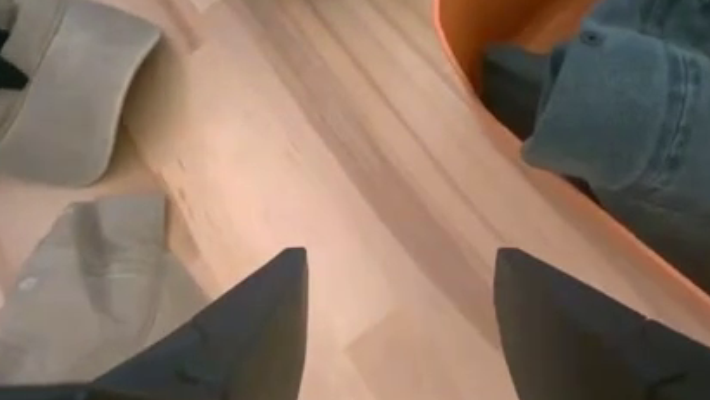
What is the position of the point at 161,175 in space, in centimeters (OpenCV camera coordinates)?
(-13.7, -1.7, 39.9)

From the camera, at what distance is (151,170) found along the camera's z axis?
0.402 m

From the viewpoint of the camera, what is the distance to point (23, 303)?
314 millimetres

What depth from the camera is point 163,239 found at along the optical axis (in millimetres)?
384

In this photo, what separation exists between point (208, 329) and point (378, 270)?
28.5 centimetres

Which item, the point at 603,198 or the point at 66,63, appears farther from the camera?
the point at 66,63

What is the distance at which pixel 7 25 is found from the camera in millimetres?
397

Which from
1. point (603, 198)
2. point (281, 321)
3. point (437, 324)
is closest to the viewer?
point (281, 321)

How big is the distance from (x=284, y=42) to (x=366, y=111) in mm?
85

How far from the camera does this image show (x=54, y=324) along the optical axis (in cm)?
31.4

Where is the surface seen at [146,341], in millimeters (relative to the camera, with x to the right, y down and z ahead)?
(-122, 83, 330)

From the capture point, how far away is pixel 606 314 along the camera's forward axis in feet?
0.255

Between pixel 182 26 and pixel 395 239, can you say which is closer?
pixel 395 239

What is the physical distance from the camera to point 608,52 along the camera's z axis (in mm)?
225

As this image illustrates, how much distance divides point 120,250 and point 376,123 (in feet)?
0.605

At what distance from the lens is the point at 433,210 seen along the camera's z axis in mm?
354

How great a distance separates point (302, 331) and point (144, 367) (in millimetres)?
37

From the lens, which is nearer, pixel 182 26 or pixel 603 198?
pixel 603 198

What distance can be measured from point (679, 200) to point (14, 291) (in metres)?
0.344

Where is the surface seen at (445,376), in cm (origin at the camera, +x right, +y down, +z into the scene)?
(5.3, 10.2, 33.0)

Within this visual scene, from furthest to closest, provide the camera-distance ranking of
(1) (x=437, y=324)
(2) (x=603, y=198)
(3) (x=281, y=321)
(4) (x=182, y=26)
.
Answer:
1. (4) (x=182, y=26)
2. (1) (x=437, y=324)
3. (2) (x=603, y=198)
4. (3) (x=281, y=321)

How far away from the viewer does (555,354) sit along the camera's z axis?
82mm

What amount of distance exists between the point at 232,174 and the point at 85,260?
0.351 ft
